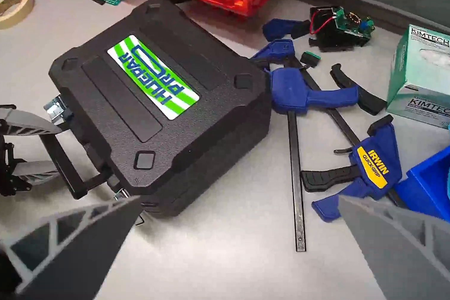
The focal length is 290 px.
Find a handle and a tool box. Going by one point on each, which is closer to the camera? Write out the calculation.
Handle: pixel (318, 181), depth ≈ 37.2 cm
Tool box: pixel (166, 105), depth ≈ 33.4 cm
Depths: 33.4 < 37.2
Closer to the camera: tool box
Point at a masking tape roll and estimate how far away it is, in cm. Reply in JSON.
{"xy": [15, 4], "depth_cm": 64.3}
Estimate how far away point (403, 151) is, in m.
0.402
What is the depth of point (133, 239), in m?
0.366
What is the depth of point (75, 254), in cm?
7.0
